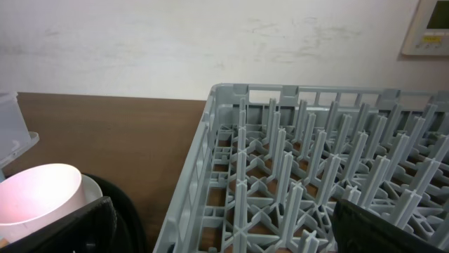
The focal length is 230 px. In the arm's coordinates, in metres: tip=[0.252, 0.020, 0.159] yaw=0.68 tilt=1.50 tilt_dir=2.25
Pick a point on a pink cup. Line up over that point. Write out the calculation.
Pink cup: pixel (38, 200)
Where the gripper would land: below the picture
Error right in the picture ≈ -0.179 m
Error up in the picture ≈ 0.088 m
Picture right, in the arm's axes = (cos(yaw), sin(yaw)) = (cos(0.68), sin(0.68)) = (0.778, 0.629)
Picture up, in the arm's axes = (-sin(yaw), cos(yaw)) = (-0.629, 0.778)
Move = error right × picture right + error up × picture up = -0.179 × (0.778, 0.629) + 0.088 × (-0.629, 0.778) = (-0.195, -0.044) m
Goal = tip + move = (0.252, 0.020) + (-0.195, -0.044) = (0.057, -0.024) m
Length of the move = √((-0.195)² + (-0.044)²) = 0.200 m
Already lined up (within 0.02 m)? 0.200 ≥ 0.02, so no
